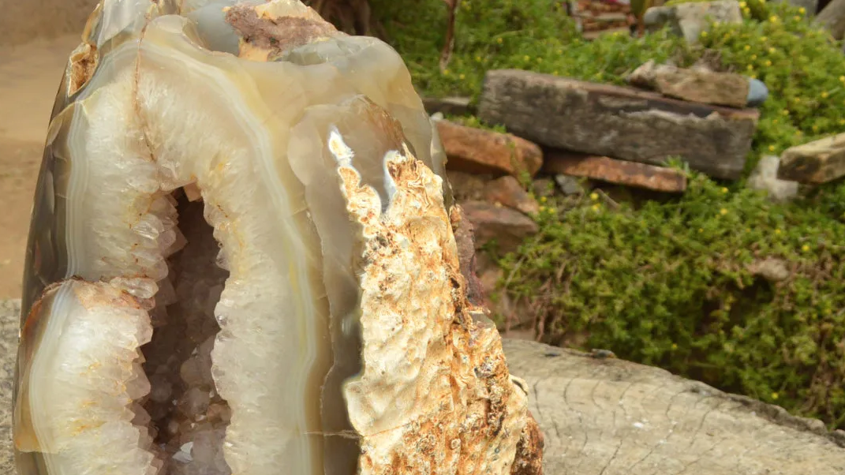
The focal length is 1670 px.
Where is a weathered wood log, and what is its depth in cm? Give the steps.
Pixel: (616, 120)
Opposite edges: (483, 95), (750, 145)
Size in the image = sqrt((750 - 483)**2 + (145 - 95)**2) = 272 px
Physical size ~ 42.0 cm
Depth = focal length * physical size / size in the image = 1670 * 42.0 / 272 = 257.9 cm
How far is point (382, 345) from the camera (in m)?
1.005
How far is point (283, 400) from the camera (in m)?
1.014
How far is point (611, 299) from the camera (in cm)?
241.6
